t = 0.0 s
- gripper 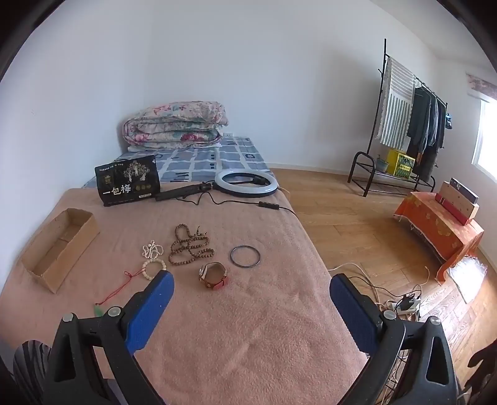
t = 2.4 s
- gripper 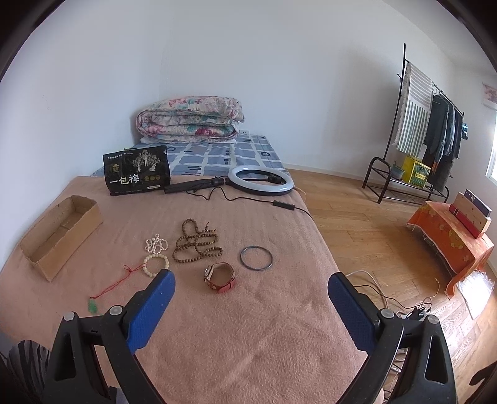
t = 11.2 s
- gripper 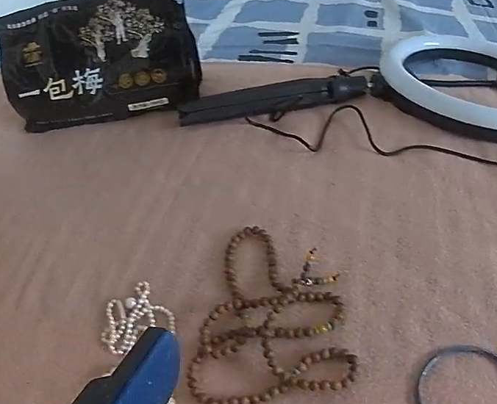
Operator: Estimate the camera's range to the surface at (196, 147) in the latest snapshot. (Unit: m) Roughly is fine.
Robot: 0.46
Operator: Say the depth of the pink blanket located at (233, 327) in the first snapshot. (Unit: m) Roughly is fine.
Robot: 0.30
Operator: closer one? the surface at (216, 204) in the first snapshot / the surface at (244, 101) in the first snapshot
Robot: surface at (216, 204) in the first snapshot
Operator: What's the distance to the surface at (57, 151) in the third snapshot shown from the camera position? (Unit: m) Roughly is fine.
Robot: 0.49
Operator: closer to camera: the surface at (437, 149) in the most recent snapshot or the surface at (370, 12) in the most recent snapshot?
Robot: surface at (437, 149) in the most recent snapshot
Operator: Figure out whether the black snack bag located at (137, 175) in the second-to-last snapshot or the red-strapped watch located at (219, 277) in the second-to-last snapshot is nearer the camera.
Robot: red-strapped watch
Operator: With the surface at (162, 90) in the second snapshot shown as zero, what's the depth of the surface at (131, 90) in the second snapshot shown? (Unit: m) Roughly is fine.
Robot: -0.43
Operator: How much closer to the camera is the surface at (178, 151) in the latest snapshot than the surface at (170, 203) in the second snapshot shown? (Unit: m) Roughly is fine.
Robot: 0.09
